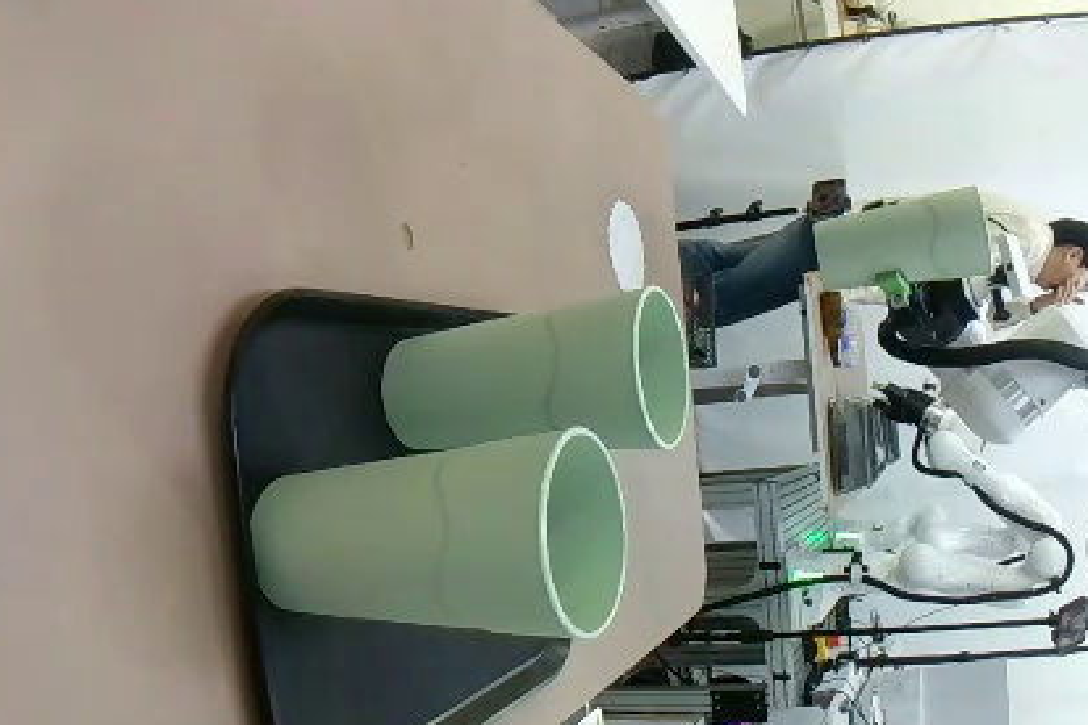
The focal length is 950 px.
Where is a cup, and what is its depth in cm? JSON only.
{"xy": [503, 537], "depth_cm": 35.3}
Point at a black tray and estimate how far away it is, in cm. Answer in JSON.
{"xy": [369, 700], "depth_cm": 50.7}
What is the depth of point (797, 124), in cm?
322.4
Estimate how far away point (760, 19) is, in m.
3.633
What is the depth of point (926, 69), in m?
3.094
